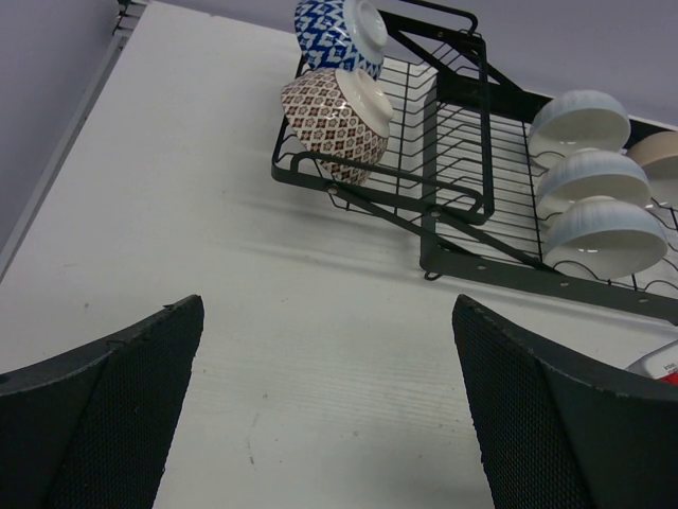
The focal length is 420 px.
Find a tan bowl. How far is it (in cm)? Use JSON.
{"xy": [655, 154], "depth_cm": 50.6}
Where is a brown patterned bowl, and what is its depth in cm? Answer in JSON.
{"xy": [337, 111], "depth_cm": 34.3}
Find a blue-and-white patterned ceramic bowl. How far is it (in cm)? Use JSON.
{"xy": [342, 34], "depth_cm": 40.1}
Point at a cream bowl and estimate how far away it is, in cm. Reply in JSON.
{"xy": [583, 119], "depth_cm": 50.7}
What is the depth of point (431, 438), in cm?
39.8
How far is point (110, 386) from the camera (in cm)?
8.7
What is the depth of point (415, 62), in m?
0.621
